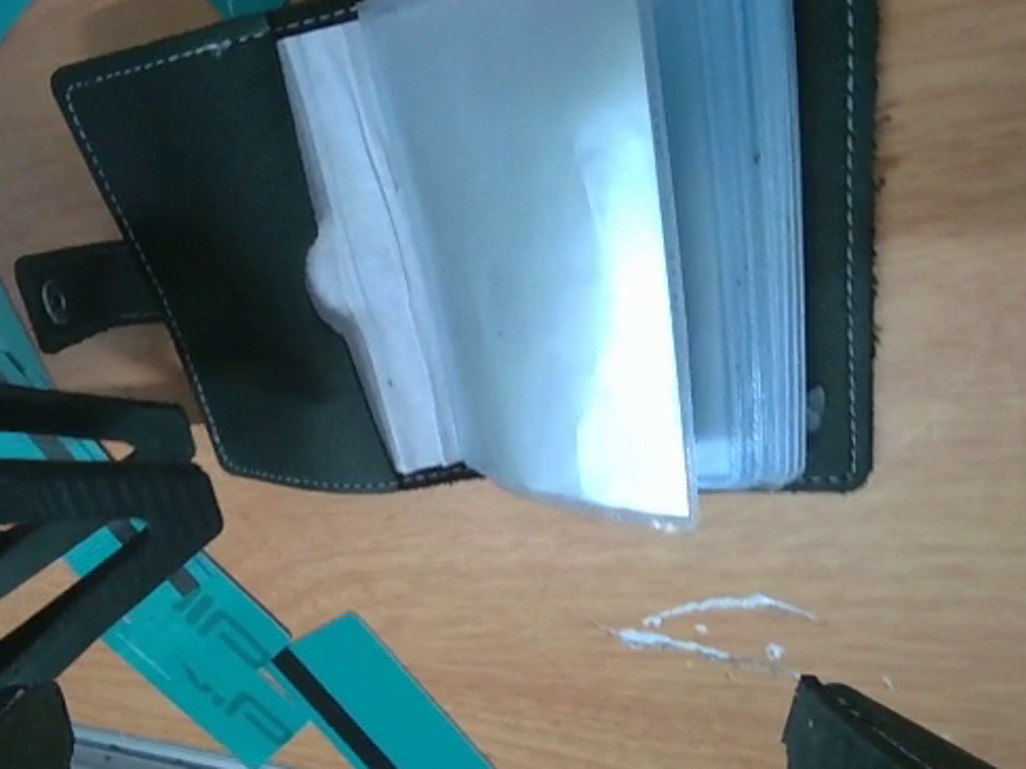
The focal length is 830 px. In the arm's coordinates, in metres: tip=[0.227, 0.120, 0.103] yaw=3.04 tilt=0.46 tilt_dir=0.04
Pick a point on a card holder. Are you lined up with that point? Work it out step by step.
Card holder: pixel (182, 125)
Spot straight below the gripper: (602, 446)
Error right in the image ≈ -0.094 m
Error up in the image ≈ 0.049 m
Image right, in the arm's axes = (cos(yaw), sin(yaw)) = (cos(3.04), sin(3.04)) = (-0.995, 0.101)
Image up, in the arm's axes = (-sin(yaw), cos(yaw)) = (-0.101, -0.995)
Move = error right × image right + error up × image up = -0.094 × (-0.995, 0.101) + 0.049 × (-0.101, -0.995) = (0.089, -0.058) m
New position = tip + move = (0.227, 0.120) + (0.089, -0.058) = (0.316, 0.062) m
Distance to move = √(0.089² + (-0.058)²) = 0.106 m
Lined up (within 0.02 m)? 0.106 ≥ 0.02, so no
